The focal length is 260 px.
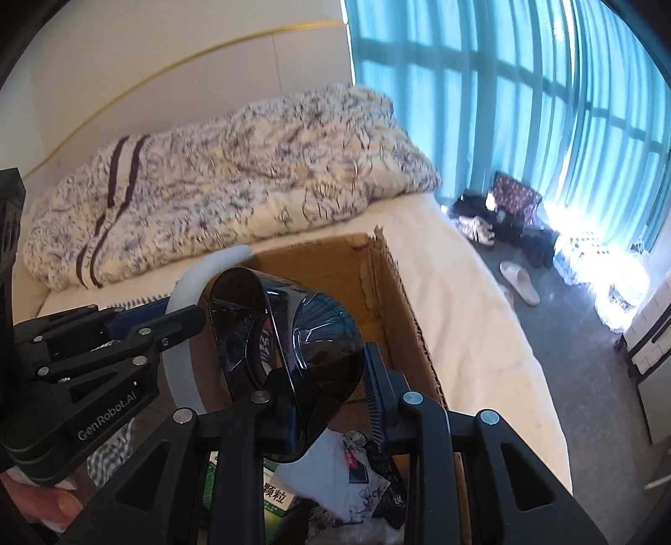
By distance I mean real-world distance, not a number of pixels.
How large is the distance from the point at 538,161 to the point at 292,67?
167.1cm

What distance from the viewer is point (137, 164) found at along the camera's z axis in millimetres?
723

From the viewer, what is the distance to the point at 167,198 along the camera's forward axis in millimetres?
672

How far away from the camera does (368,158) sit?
0.477 m

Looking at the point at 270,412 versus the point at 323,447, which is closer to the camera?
the point at 270,412

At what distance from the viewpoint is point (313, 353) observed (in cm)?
10.1

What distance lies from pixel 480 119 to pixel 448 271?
4.467ft

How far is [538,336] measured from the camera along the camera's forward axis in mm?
883

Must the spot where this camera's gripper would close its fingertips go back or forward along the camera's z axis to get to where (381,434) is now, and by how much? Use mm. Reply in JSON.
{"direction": "back", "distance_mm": 62}

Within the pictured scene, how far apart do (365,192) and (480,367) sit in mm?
385

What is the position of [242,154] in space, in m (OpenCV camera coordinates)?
(-0.259, -0.358, 0.631)

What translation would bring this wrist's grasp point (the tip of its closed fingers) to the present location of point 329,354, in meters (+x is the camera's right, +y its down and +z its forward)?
(-0.003, -0.006, -0.023)

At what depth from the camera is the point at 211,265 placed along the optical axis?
0.170m

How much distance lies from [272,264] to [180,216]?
0.436 m

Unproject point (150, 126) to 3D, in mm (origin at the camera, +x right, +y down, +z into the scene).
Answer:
(-940, -789, 887)

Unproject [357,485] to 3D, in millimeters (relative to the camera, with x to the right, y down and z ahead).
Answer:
(16, 140, 138)

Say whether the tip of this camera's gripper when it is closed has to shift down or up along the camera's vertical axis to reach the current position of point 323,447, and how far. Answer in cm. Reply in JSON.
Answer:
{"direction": "down", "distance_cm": 8.4}

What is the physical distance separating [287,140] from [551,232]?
1587 millimetres

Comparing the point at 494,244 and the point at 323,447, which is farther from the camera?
the point at 494,244

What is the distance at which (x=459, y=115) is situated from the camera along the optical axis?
3.556 ft

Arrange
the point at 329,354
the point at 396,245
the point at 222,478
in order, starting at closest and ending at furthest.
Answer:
the point at 222,478, the point at 329,354, the point at 396,245

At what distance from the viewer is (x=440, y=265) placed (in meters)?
0.412

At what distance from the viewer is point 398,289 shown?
0.643ft

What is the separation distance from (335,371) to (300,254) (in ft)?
0.553

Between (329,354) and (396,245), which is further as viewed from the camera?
(396,245)

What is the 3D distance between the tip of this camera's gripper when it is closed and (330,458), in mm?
91

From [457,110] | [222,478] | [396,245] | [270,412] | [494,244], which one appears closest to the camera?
[222,478]
